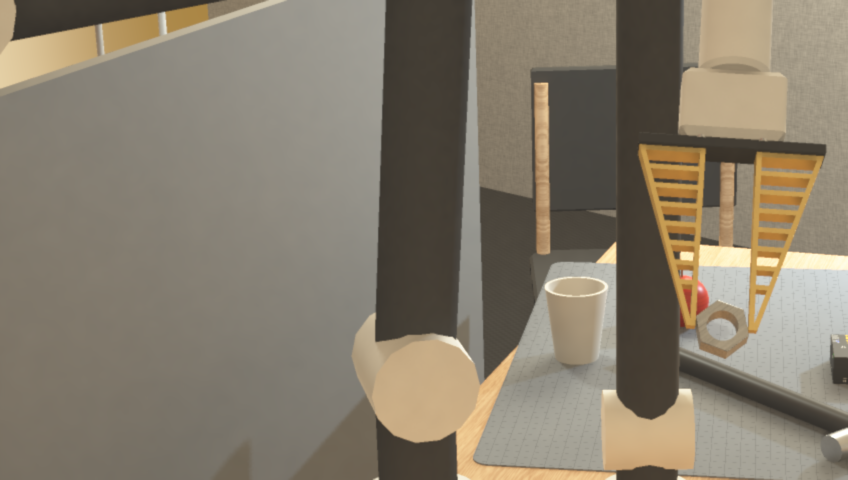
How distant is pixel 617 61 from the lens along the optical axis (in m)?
1.315

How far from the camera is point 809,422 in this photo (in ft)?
5.358

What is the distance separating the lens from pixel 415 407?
4.462 ft

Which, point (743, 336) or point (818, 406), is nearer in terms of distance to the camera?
point (743, 336)

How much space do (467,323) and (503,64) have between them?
3245mm

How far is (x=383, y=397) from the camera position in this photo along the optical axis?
135.1 cm

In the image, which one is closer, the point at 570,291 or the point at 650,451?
the point at 650,451

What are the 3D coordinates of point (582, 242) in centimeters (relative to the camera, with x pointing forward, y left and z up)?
(504.3, -49.1, -0.8)

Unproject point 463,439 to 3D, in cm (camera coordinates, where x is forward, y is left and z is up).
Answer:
(164.1, -4.0, -20.1)

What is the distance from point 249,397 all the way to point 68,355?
35.3 centimetres

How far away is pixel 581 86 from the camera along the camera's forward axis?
10.851 feet

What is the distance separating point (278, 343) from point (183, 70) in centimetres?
36.8

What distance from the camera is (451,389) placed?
1362 mm

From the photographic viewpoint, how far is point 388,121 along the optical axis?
1326 millimetres

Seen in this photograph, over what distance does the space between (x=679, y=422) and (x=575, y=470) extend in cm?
20.2

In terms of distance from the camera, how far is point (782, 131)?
0.904 m

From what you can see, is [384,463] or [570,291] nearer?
[384,463]

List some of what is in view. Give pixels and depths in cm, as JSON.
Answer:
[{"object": "nut", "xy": [721, 313], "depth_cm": 88.1}]
